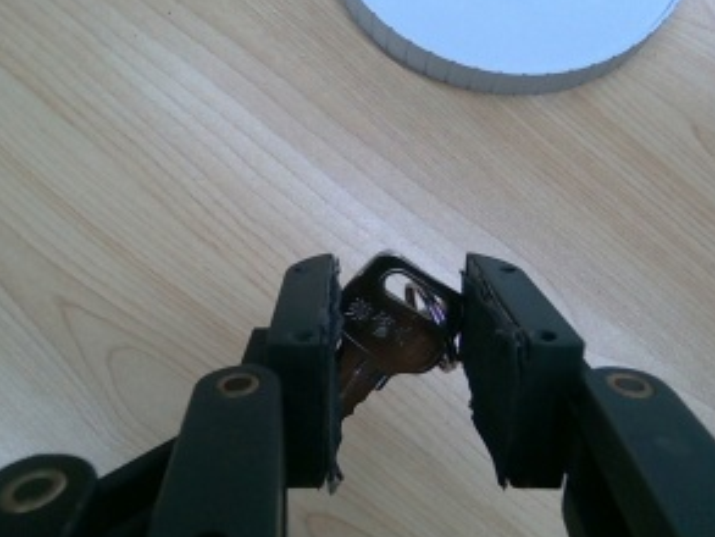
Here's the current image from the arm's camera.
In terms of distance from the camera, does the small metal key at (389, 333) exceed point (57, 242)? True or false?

False.

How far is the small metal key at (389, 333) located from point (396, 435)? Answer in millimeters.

119 millimeters.

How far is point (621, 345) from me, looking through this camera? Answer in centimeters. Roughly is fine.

21 centimeters.

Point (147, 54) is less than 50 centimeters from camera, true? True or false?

True.

